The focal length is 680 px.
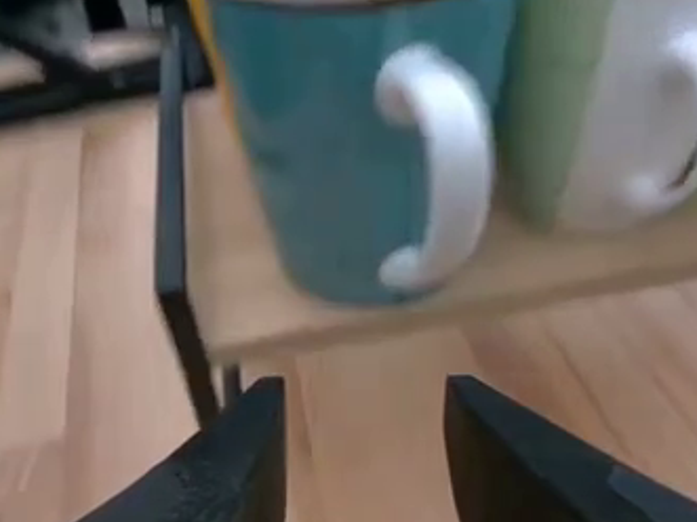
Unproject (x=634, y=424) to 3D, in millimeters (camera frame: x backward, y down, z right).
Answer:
(-384, 91, 158)

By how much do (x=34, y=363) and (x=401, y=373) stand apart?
24.5 centimetres

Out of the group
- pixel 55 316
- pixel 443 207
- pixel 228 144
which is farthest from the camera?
pixel 55 316

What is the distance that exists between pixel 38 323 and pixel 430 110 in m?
0.40

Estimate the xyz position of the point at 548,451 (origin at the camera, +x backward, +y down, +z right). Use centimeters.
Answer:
(-7.8, 2.2, 2.3)

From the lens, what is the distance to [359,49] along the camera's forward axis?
0.19 meters

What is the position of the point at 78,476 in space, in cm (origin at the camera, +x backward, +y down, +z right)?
(-37.7, 12.4, -15.4)

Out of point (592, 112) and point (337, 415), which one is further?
point (337, 415)

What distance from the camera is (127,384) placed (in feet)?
1.40

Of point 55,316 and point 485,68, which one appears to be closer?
point 485,68

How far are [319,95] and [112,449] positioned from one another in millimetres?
279

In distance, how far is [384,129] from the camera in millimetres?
206

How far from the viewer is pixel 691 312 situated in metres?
0.45

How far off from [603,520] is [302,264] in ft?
0.66

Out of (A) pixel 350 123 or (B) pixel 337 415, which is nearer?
(A) pixel 350 123

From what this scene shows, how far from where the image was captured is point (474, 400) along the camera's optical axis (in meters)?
0.10

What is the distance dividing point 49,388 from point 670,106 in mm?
382

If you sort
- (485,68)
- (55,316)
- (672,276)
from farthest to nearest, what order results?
1. (55,316)
2. (672,276)
3. (485,68)

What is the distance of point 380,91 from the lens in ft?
0.64

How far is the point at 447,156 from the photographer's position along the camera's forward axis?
0.17m

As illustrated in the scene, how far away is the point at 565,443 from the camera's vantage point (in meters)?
0.08

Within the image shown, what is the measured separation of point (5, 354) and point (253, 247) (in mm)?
261

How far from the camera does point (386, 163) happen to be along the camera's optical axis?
216 mm
